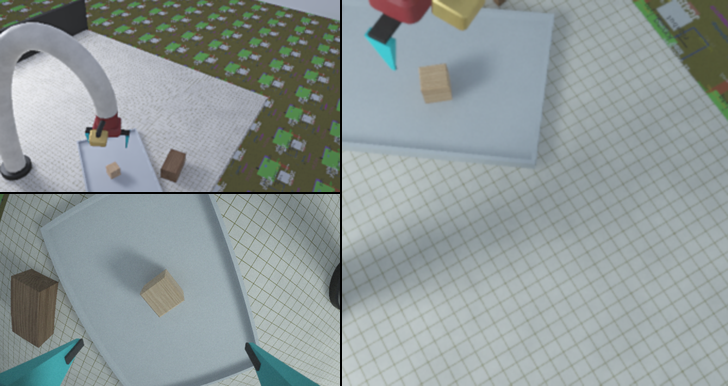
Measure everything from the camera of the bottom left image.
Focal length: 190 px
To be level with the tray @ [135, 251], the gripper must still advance 12.6cm.
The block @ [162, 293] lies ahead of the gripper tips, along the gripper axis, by 9.5cm.
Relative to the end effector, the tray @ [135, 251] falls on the left.
